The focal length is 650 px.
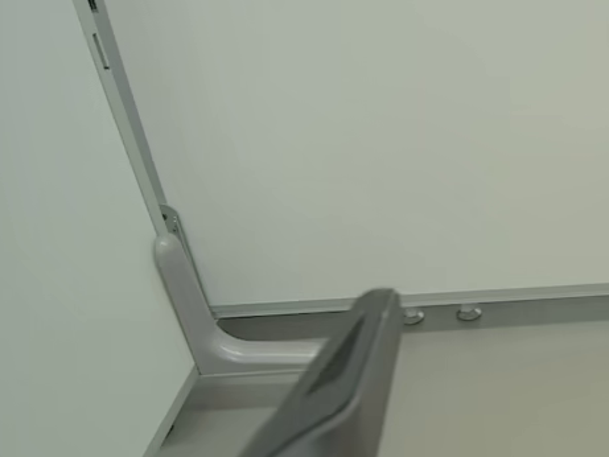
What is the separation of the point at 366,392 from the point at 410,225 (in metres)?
0.772

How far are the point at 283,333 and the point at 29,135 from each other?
0.472 meters

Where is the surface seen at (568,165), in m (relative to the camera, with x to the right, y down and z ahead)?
(0.324, -0.084, 0.768)

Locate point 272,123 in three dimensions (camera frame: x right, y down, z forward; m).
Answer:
(-0.032, -0.124, 0.825)

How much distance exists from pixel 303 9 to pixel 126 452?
1.618 ft

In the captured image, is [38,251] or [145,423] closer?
[38,251]

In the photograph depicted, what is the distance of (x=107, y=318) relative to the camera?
0.693 metres

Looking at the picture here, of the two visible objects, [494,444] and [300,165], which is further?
[300,165]

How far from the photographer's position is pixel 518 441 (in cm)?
72.2

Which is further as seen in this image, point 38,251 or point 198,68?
point 198,68

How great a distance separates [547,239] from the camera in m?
0.818

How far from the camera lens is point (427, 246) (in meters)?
0.860

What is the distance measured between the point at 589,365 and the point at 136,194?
23.04 inches

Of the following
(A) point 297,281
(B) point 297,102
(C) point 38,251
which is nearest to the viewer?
(C) point 38,251

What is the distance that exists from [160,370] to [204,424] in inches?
5.61

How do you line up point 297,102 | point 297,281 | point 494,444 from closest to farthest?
1. point 494,444
2. point 297,102
3. point 297,281

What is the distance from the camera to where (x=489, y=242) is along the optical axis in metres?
0.838

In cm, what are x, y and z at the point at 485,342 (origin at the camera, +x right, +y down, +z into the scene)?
(25.2, 16.2, 89.7)

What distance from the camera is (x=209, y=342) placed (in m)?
0.829

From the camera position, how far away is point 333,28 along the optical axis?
2.484 feet

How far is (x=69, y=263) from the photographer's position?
0.646 metres

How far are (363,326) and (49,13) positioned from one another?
24.49 inches

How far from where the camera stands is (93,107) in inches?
27.59
